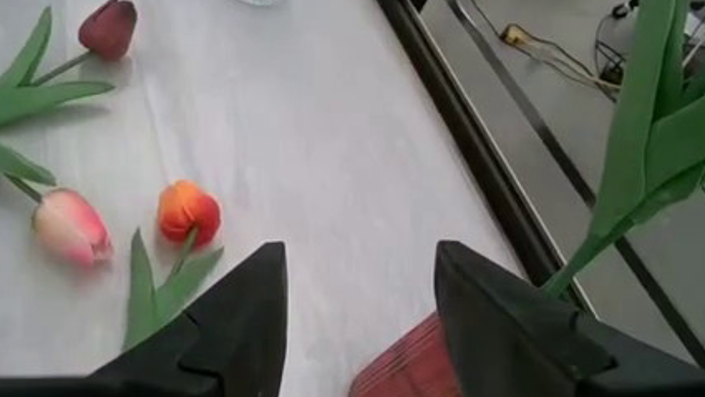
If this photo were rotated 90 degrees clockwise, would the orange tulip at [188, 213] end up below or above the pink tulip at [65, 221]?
below

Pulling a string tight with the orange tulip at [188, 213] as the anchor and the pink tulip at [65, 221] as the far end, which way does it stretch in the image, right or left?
left

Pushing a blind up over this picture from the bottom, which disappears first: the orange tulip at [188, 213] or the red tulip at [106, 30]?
the orange tulip

